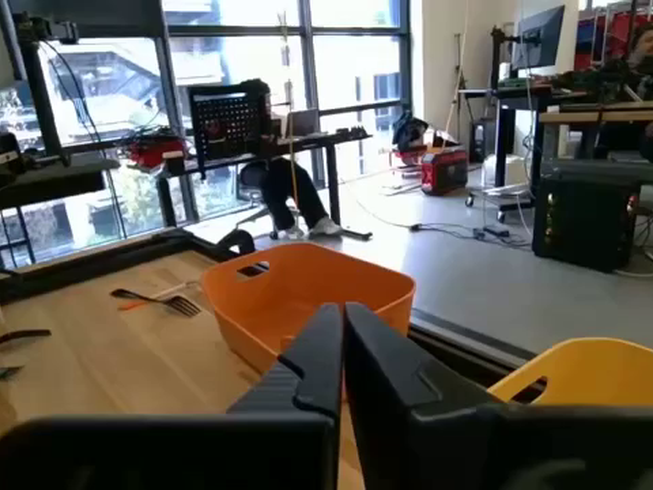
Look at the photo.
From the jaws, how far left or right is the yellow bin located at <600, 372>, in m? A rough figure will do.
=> Probably 0.18 m right.
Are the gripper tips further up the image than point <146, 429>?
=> Yes.
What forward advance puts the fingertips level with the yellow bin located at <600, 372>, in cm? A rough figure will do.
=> Around 14 cm forward.
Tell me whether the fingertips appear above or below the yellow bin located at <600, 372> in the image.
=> In the image, the fingertips are above the yellow bin located at <600, 372>.
